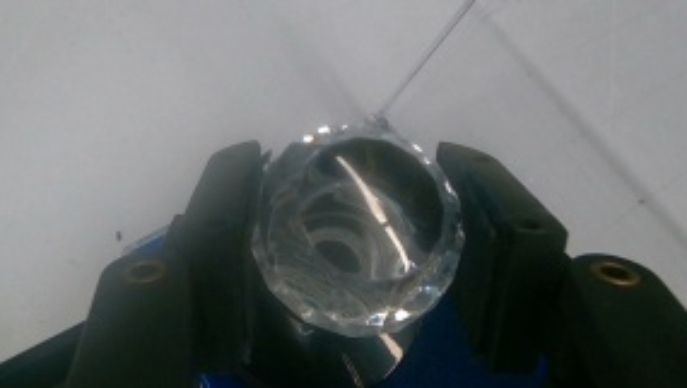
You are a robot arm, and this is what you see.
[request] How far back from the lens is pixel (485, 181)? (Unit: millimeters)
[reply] Its depth is about 91 millimeters.
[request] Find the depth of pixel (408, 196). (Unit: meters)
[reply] Around 0.091 meters.
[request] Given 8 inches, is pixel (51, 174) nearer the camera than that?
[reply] yes
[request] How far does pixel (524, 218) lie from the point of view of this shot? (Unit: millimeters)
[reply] 81 millimeters or so.
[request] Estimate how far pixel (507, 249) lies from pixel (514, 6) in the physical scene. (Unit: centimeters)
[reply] Looks like 17.0 centimeters.
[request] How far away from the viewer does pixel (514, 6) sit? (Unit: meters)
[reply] 0.218 meters from the camera.
